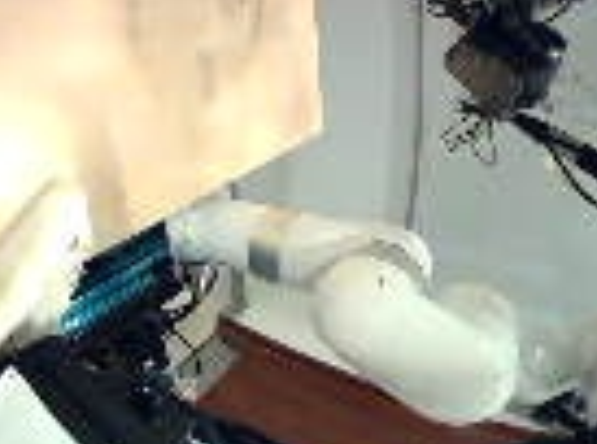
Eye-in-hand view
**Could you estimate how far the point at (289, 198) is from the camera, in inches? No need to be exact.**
58 in from the camera.

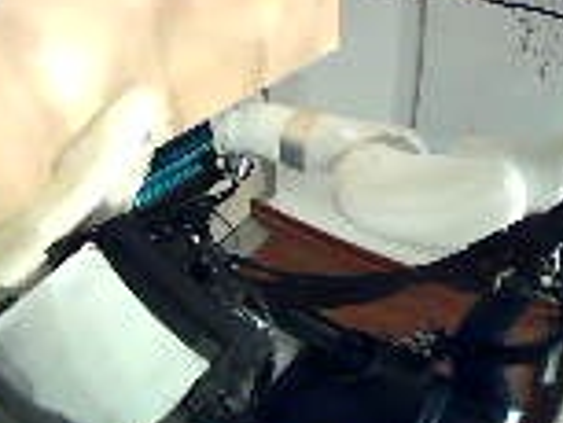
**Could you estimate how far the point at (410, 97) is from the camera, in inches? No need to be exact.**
44 in from the camera.

